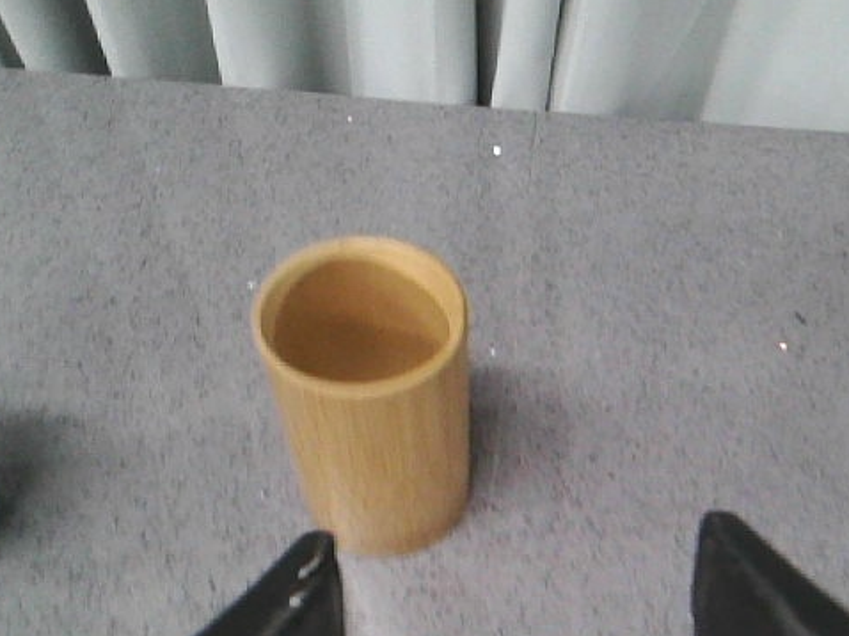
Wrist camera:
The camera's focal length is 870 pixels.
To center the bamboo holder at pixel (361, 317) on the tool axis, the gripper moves 2.7 inches to the left and 1.9 inches down.
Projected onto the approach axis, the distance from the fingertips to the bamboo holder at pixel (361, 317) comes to 10.1 inches.
